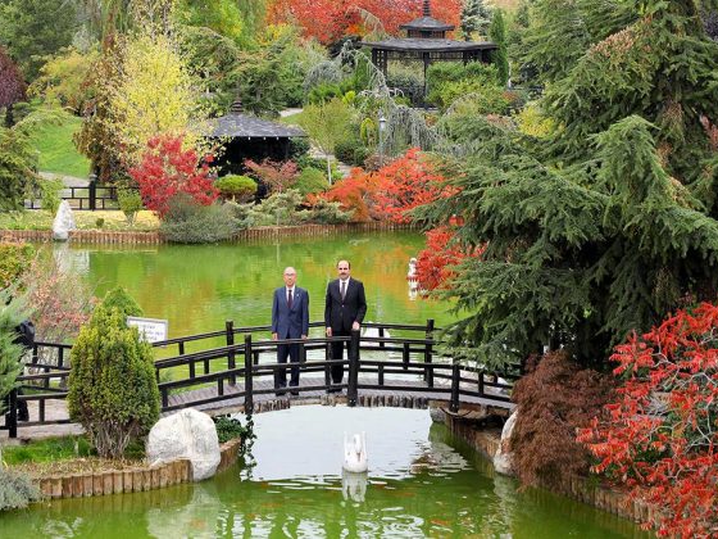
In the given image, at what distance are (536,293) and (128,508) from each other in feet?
16.1

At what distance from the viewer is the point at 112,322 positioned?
1570 centimetres

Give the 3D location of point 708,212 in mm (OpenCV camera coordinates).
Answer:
(3799, -620, 15909)

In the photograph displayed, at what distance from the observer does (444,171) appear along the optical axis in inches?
655

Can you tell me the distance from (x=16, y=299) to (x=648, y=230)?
6651 millimetres

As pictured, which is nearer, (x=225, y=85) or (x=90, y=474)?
(x=90, y=474)

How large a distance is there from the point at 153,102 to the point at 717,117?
2657 cm

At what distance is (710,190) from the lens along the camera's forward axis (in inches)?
634

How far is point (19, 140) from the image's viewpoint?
21.7 metres

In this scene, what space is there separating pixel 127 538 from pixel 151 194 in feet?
80.9

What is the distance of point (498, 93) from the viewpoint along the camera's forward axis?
184 feet

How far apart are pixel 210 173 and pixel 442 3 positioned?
2880 cm

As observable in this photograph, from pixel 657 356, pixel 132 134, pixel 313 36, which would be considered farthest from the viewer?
pixel 313 36

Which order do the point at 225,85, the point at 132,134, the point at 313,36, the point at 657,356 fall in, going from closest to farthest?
the point at 657,356, the point at 132,134, the point at 225,85, the point at 313,36

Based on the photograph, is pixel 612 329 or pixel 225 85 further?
pixel 225 85

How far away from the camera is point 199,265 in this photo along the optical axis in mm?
34905

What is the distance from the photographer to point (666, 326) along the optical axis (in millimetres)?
14206

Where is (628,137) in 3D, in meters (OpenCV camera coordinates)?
(2.70, -1.31, 14.62)

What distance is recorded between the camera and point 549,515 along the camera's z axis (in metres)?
15.5

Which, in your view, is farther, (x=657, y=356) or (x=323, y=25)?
(x=323, y=25)

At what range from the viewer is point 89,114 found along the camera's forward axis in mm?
47924

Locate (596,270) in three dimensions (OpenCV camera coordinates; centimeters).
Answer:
(261, 1, 1607)

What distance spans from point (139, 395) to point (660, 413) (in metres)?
5.49
